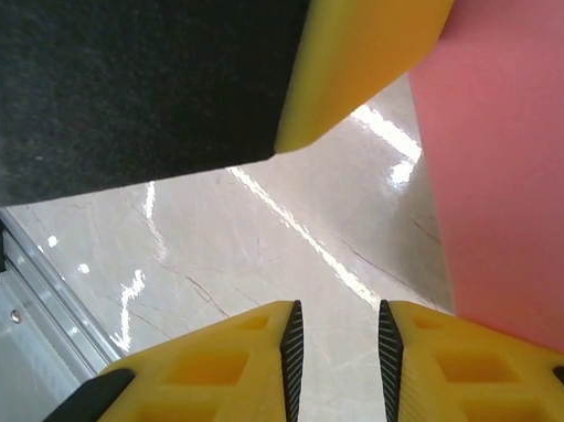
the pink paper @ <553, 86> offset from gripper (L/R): right: 1.4 inches
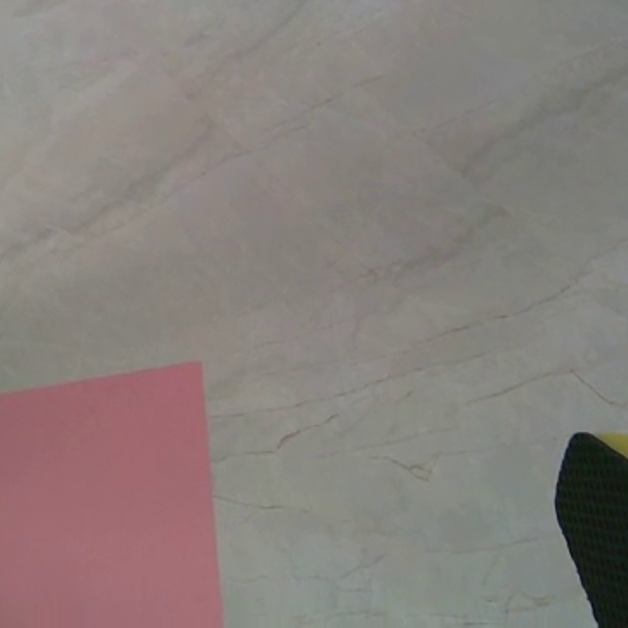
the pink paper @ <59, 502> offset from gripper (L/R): left: 2.8 inches
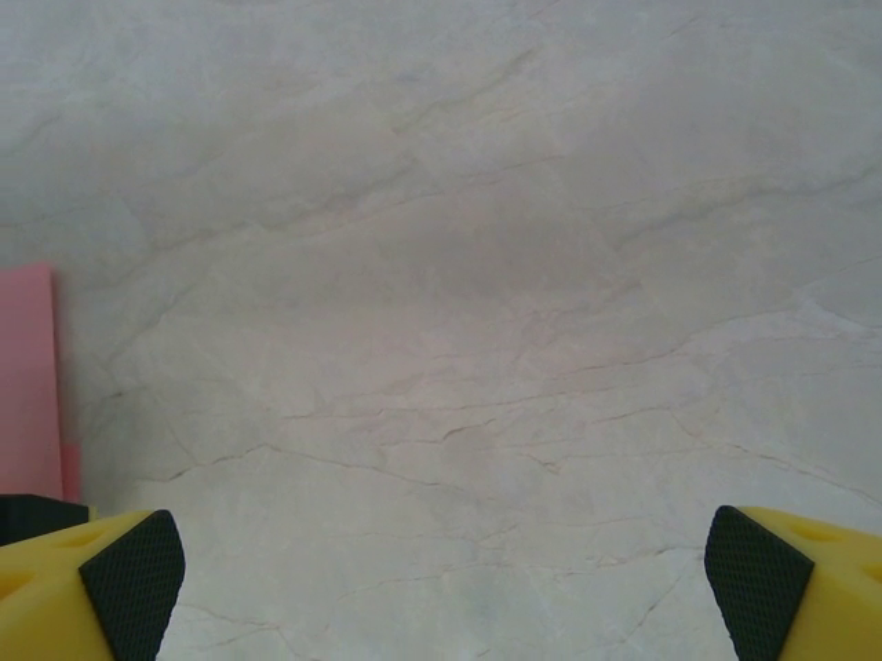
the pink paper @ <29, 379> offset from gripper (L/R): left: 8.6 inches
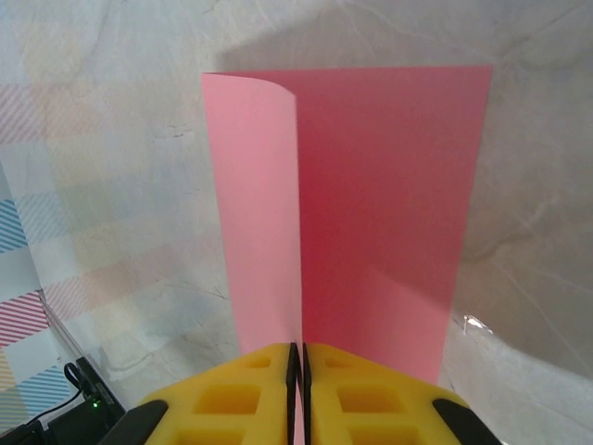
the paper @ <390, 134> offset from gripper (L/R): right: 0.9 inches
